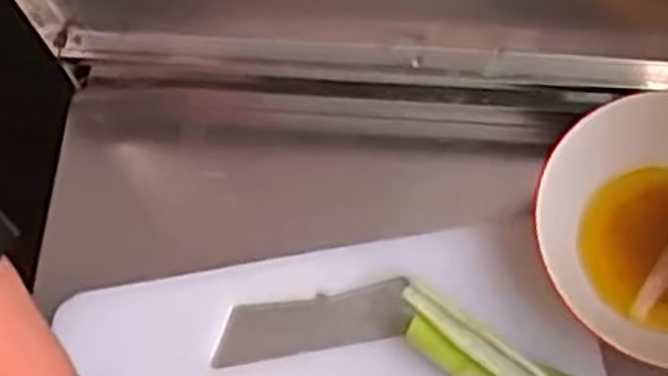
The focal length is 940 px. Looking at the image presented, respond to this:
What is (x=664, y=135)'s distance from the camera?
1.715ft

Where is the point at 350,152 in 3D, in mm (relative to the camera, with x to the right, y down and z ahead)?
(11, -24, 633)

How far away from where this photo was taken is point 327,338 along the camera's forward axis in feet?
1.743

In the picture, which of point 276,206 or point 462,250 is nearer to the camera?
point 462,250

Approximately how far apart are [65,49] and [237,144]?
0.133m

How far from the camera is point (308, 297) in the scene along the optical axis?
1.770ft

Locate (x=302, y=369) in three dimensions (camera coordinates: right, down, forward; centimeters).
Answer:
(-1.7, 10.0, 52.6)

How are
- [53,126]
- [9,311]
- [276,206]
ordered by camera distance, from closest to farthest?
[9,311]
[53,126]
[276,206]

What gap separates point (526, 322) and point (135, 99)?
27.5 cm

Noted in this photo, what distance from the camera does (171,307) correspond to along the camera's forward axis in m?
0.533

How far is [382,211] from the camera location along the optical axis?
67.2 centimetres

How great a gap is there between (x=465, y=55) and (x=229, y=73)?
0.456 feet

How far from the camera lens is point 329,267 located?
0.541 metres

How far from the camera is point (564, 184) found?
0.508m

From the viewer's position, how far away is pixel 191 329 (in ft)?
1.733

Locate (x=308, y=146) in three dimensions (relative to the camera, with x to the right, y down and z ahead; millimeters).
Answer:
(-17, -28, 623)

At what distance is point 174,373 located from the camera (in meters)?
0.525

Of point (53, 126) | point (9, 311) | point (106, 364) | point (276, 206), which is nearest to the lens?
point (9, 311)

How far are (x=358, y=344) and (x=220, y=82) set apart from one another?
17.8 cm

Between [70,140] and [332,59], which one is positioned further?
[70,140]

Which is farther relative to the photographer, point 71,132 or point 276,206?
point 276,206

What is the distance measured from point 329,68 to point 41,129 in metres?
0.187

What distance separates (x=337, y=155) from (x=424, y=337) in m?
0.179
